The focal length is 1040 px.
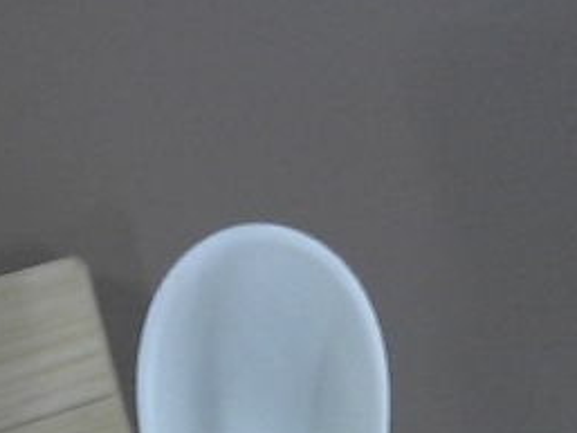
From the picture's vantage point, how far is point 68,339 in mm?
234

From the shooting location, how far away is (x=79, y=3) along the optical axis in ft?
0.876

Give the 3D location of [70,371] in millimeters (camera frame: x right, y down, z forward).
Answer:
(-49, 35, 232)

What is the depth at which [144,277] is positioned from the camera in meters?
0.255

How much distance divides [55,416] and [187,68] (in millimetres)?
94

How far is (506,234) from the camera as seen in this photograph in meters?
0.269

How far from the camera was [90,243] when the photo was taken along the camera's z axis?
0.838ft

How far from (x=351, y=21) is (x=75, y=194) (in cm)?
8.4

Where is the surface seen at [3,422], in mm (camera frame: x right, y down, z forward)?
(-64, 46, 228)

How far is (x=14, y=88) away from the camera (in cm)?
26.1

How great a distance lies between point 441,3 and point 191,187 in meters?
0.081

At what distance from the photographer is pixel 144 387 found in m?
0.154

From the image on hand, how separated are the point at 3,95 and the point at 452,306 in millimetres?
124

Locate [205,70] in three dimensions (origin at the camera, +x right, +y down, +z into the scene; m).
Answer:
(-0.021, -0.037, 0.268)

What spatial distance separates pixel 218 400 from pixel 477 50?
0.523ft

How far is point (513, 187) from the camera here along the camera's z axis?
27.2 centimetres

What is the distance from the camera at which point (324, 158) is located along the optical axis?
0.267 metres

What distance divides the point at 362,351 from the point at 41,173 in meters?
0.130

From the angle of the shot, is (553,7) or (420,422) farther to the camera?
(553,7)
